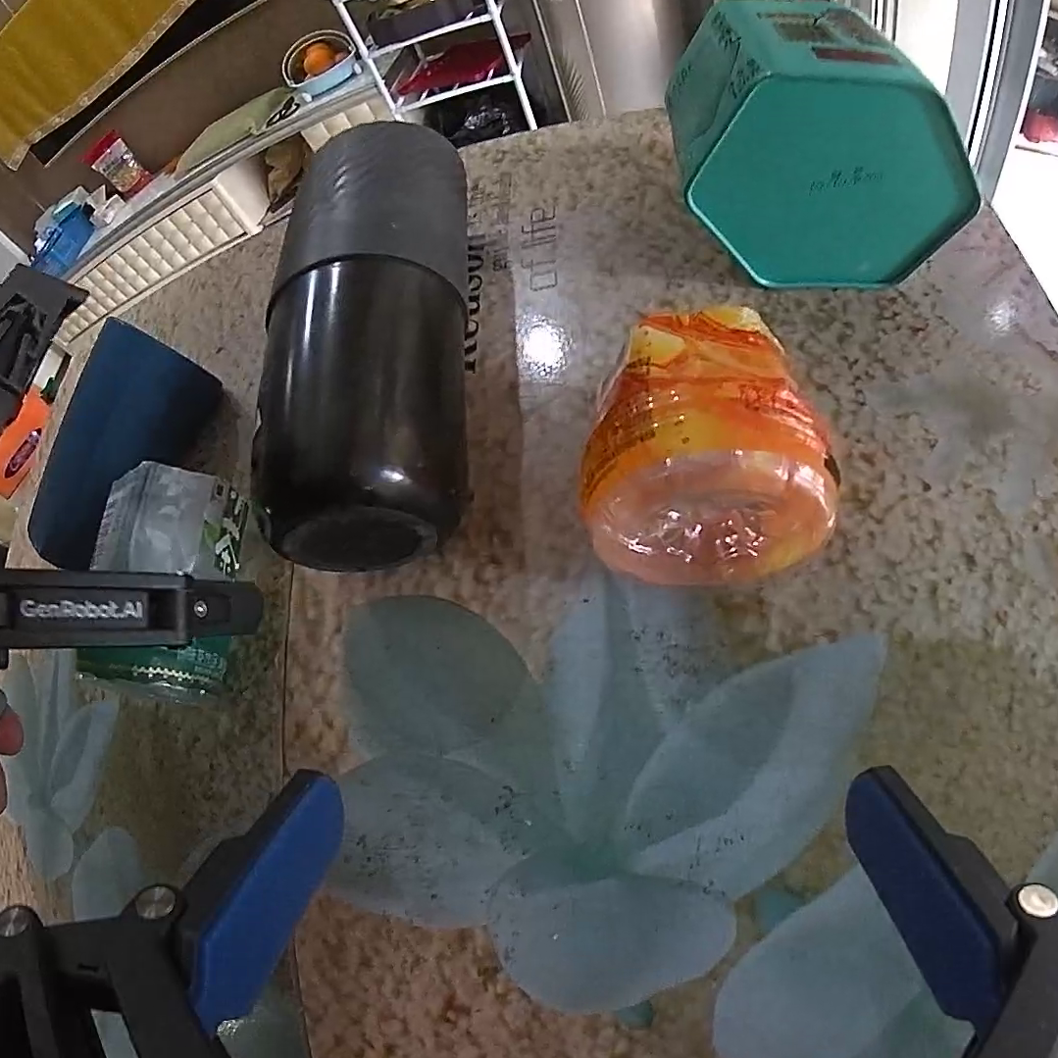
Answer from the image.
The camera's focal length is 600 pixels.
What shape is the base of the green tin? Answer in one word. Hexagon
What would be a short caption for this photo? Gripper facing containers on a table
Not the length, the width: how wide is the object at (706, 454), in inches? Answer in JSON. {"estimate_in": 2.2}
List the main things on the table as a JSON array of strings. ["black bottle with grey top", "green tin", "orange wrapped plastic bottle", "dark blue cup", "clear and green plastic container"]
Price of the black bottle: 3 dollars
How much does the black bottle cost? 3 dollars
